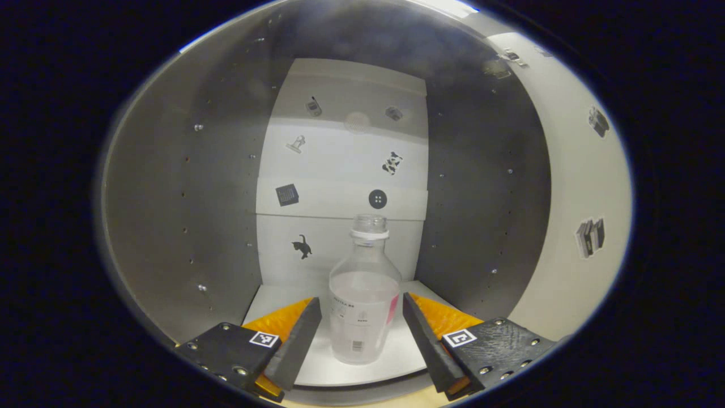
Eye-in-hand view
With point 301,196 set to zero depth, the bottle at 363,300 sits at -214 millimeters.
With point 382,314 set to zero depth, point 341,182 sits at 229 millimeters.
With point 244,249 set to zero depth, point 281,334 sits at -167 millimeters.
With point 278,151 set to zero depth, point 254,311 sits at -98 millimeters.
